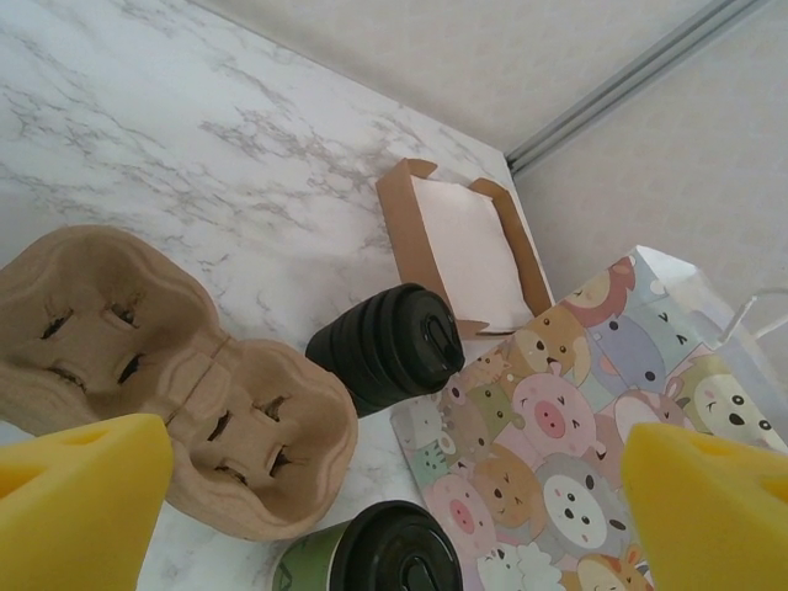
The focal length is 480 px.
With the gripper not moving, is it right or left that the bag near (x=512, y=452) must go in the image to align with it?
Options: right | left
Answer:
left
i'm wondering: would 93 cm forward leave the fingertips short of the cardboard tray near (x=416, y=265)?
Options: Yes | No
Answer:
No
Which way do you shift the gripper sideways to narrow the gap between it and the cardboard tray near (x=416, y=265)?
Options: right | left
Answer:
right
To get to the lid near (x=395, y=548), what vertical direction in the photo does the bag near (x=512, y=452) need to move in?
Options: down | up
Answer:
down
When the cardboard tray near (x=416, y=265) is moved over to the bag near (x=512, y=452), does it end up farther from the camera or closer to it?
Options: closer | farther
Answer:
closer
